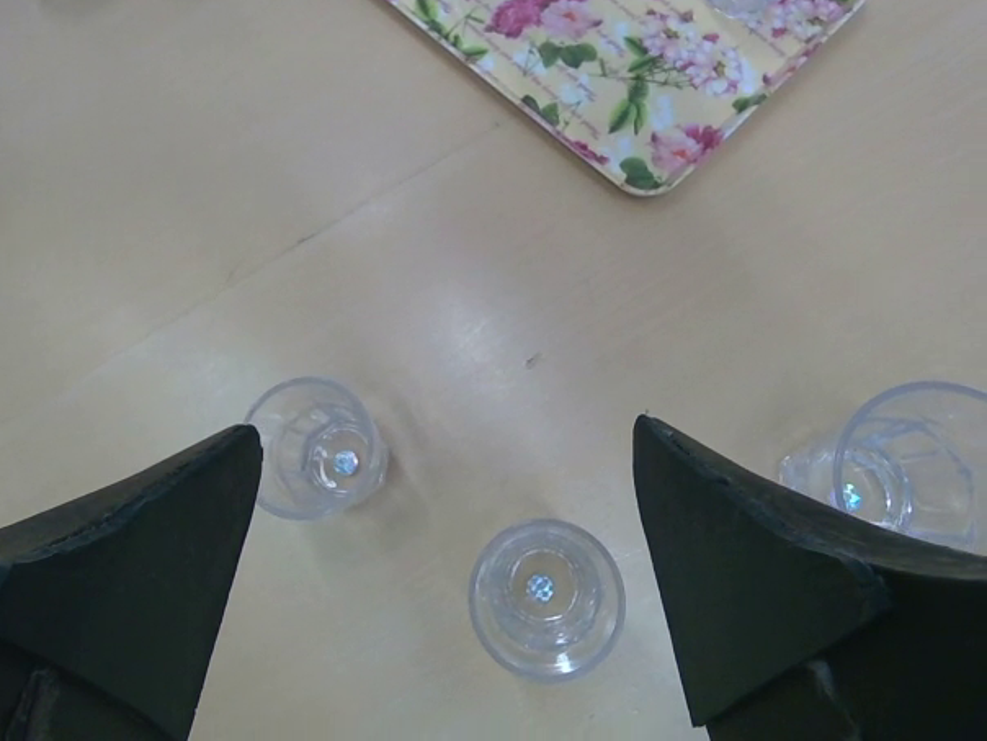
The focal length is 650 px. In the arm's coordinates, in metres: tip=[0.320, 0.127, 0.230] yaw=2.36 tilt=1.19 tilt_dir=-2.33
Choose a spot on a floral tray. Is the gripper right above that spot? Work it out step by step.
Floral tray: at (607, 46)
Where the gripper would land: (487, 509)
Offset right in the image ≈ 0.082 m
Offset up in the image ≈ 0.280 m
Image right, in the arm's axes = (cos(yaw), sin(yaw)) = (cos(2.36), sin(2.36)) = (-0.710, 0.704)
Image up, in the arm's axes = (-sin(yaw), cos(yaw)) = (-0.704, -0.710)
Move = offset right × image right + offset up × image up = 0.082 × (-0.710, 0.704) + 0.280 × (-0.704, -0.710) = (-0.255, -0.141) m
New position = tip + move = (0.320, 0.127) + (-0.255, -0.141) = (0.065, -0.014) m
Length of the move = √((-0.255)² + (-0.141)²) = 0.291 m
Lined up (within 0.02 m)? 0.291 ≥ 0.02, so no
